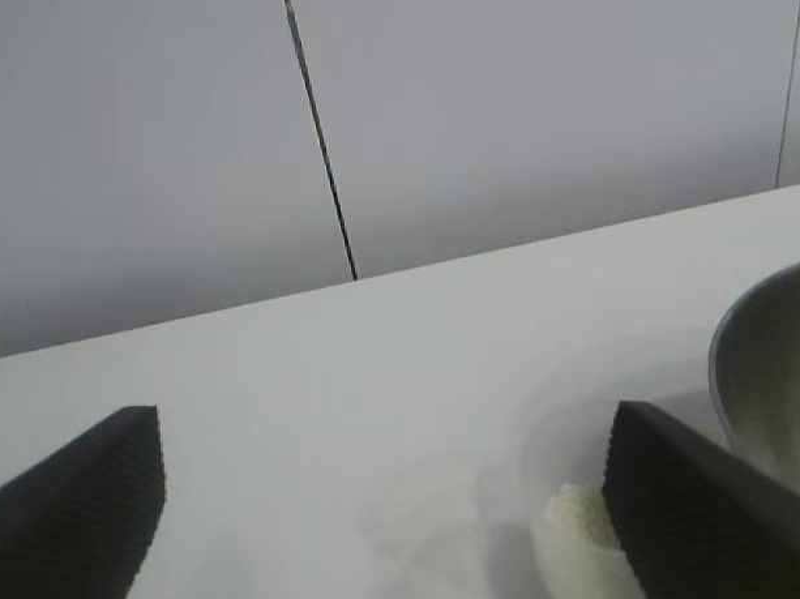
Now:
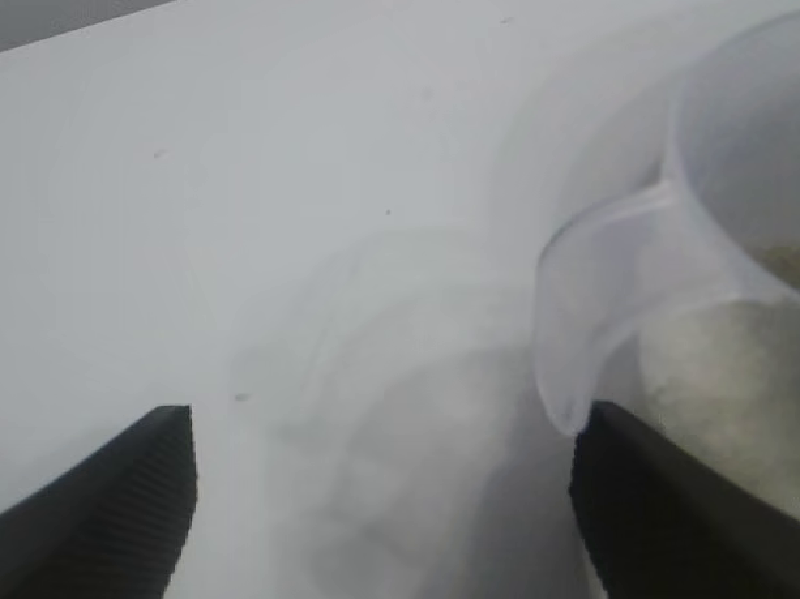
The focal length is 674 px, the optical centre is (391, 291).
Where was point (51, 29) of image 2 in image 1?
[271, 289]
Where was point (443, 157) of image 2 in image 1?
[489, 411]
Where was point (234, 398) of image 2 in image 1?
[361, 534]
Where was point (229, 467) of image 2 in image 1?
[355, 568]
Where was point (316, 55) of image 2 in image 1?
[428, 335]
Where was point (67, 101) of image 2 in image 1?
[284, 349]
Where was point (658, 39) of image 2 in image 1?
[629, 350]
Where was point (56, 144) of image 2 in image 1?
[277, 377]
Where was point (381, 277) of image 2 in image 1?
[444, 478]
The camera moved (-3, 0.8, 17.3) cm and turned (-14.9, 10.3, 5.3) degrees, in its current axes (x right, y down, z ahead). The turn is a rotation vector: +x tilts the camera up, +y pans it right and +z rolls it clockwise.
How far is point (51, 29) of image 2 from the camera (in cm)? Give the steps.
Same point in image 1: (271, 289)
Lens distortion: small
Corrected for the turn = (271, 289) rotated by (14.9, -10.3, -5.3) degrees = (125, 123)
Disparity in y = 123 − 29 = 94 px
Pixels from centre = 123 − 291 = -168 px
Depth = (focal length × move down − pixels from centre × move ahead) ÷ disparity = (674 × 0.8 − (-168) × 17.3) ÷ 94 = (539.2 − (-2906.4)) ÷ 94 = 3445.6 ÷ 94 = 36.7 cm
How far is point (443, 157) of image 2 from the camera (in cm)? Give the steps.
Same point in image 1: (489, 411)
Lens distortion: small
Corrected for the turn = (489, 411) rotated by (14.9, -10.3, -5.3) degrees = (369, 230)
Disparity in x = 369 − 443 = -74 px
Pixels from centre = 369 − 391 = -22 px
Depth = (focal length × move right − pixels from centre × move ahead) ÷ disparity = (674 × (-3) − (-22) × 17.3) ÷ (-74) = (-2022 − (-380.6)) ÷ (-74) = -1641.4 ÷ (-74) = 22.2 cm
